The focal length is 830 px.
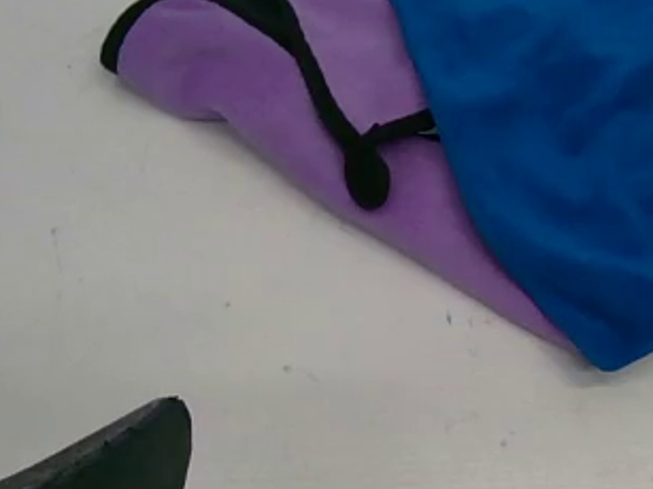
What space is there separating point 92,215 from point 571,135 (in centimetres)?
23.7

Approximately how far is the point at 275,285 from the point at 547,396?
0.135 m

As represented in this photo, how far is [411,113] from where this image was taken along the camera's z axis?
42.4 centimetres

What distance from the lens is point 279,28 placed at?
1.420ft

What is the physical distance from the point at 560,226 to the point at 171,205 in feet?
0.609

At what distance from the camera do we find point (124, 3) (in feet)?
1.527

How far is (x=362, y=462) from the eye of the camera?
14.01 inches

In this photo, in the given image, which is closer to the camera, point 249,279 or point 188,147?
point 249,279

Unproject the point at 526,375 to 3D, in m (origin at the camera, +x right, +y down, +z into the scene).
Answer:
(0.092, 0.061, 0.373)

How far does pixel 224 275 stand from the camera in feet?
1.296

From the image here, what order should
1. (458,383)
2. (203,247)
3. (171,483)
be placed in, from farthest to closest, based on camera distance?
(203,247) > (458,383) > (171,483)

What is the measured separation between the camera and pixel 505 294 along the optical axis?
38.4 centimetres

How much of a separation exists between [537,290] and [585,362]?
0.138ft

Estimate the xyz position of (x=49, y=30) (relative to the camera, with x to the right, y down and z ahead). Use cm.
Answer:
(-13.8, -10.8, 45.6)

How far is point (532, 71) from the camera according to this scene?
430mm

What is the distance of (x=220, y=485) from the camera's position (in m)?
0.352

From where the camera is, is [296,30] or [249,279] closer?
[249,279]

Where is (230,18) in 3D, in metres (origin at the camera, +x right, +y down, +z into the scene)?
(-0.046, -0.113, 0.431)

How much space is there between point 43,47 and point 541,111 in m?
0.254

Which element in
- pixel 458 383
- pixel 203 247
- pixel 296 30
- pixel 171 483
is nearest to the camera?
pixel 171 483

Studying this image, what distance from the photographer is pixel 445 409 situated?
0.366 meters

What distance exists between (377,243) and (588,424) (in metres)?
0.131

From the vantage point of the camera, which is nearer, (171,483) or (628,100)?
(171,483)
